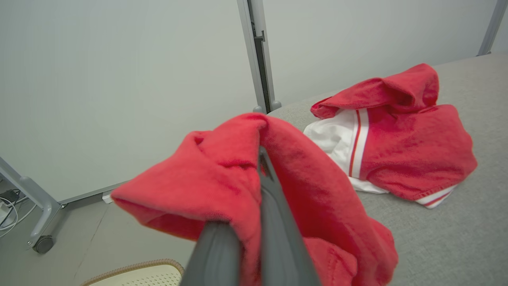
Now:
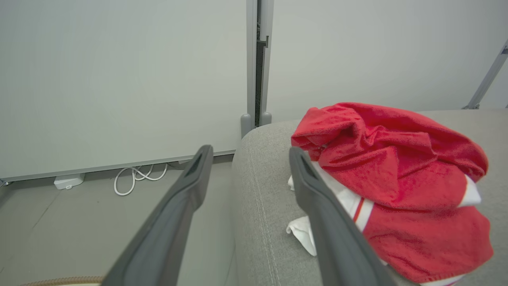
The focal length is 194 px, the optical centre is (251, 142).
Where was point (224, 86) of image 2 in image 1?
[232, 85]
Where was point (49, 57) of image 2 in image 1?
[82, 89]
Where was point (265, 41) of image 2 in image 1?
[261, 36]
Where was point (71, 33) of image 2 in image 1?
[96, 66]
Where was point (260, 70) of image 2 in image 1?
[261, 63]
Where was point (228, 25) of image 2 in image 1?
[226, 29]
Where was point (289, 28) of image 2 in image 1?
[280, 19]
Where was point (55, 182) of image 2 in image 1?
[103, 197]
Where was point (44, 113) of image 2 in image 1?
[85, 137]
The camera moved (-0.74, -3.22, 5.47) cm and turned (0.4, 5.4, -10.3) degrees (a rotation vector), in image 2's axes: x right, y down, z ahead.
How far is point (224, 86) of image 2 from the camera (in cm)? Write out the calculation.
Same point in image 1: (232, 85)
Lens distortion: small
Without the rotation = (232, 85) rotated by (-0.4, -5.4, 10.3) degrees = (224, 82)
Parallax in y = 82 - 86 = -4 px, too small to triangulate
Estimated depth: about 63.8 cm
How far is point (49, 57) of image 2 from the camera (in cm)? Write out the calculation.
Same point in image 1: (82, 89)
Lens distortion: too large to triangulate
Estimated depth: about 49.1 cm
